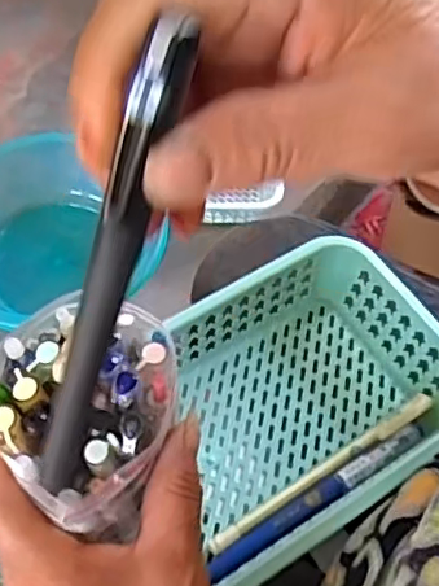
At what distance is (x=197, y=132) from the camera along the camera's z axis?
0.161 meters

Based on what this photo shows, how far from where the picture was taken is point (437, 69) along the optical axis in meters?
0.171

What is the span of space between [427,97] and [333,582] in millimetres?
237

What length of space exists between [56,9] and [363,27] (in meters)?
0.923

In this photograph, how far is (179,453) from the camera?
28.9 centimetres

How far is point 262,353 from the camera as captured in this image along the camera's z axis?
44.5cm

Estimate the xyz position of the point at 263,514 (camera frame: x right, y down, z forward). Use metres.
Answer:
(0.021, 0.112, 0.392)

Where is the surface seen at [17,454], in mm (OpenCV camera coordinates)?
(-70, 56, 257)

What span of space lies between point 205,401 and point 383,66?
0.286m

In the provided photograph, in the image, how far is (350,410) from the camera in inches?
17.00

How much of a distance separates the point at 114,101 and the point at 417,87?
0.225 ft

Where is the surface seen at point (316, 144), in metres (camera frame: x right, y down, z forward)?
(0.022, -0.034, 0.167)

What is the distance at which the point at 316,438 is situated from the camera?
42.1 centimetres

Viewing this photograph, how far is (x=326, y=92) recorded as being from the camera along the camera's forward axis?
0.165m

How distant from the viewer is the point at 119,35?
0.156 m

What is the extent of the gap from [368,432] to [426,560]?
18.3cm

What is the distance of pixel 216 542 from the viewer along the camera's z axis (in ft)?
1.255

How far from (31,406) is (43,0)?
87.9cm
